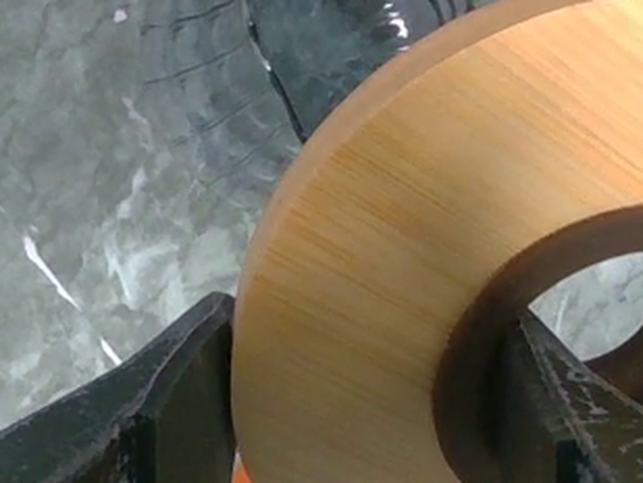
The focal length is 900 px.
- Where along the depth axis is the point at [21, 473], counting from the camera?
A) 12.8 inches
B) 3.1 inches
C) 6.3 inches
D) 25.8 inches
- B
- From the camera's point of view, is the point at [477, 450] or the point at [150, 23] farther away?
A) the point at [150, 23]
B) the point at [477, 450]
- A
- From the viewpoint of this shot, is the point at [377, 132] under 2 inches away?
A) Yes
B) No
- B
- Work out how far the point at [200, 26] is from the camera's viewpoint.
A) 10.8 inches
B) 5.5 inches
- A
- The point at [269, 9] or the point at [504, 75]: which one is farther away from the camera?
A) the point at [504, 75]
B) the point at [269, 9]
- B
